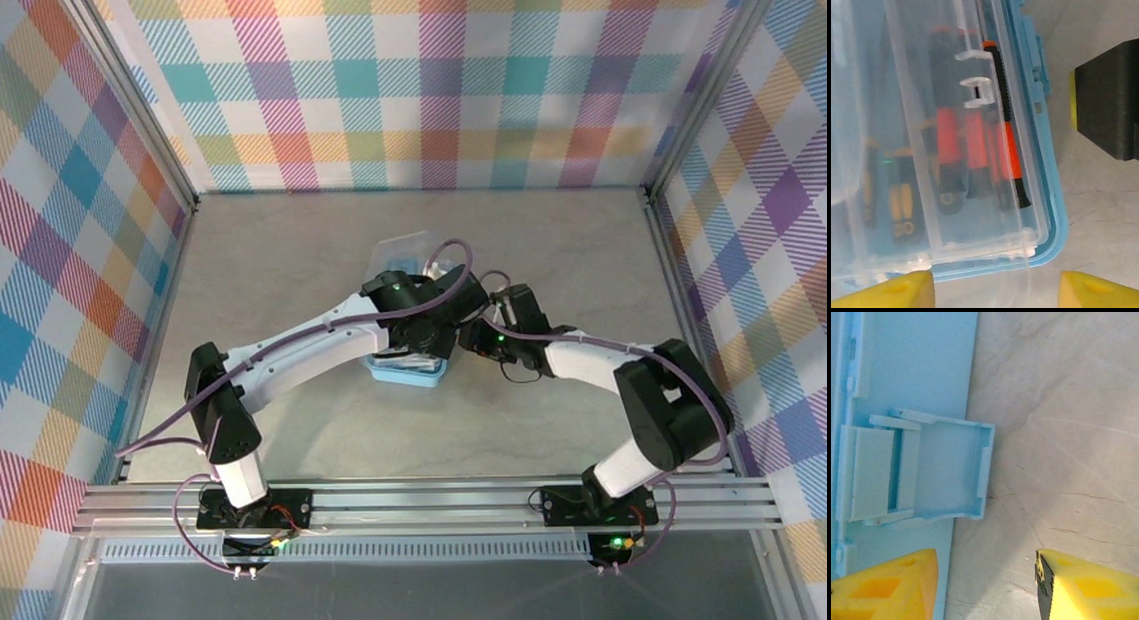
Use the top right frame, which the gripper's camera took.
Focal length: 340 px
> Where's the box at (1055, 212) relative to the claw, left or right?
Right
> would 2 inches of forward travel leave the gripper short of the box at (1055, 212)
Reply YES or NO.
YES
